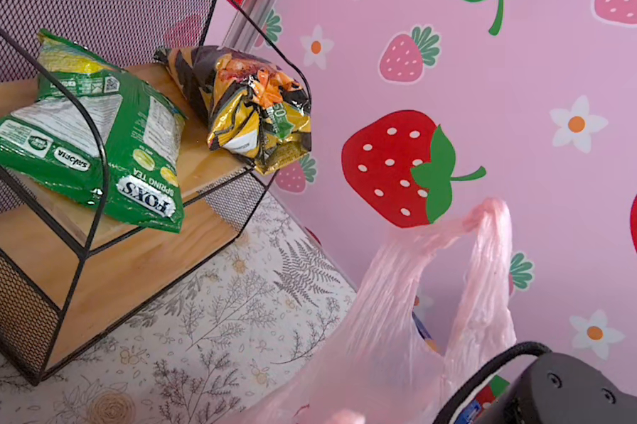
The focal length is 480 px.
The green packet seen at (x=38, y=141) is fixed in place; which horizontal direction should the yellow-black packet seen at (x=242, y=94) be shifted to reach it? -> left
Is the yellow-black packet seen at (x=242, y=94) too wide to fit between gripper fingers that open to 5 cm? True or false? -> true
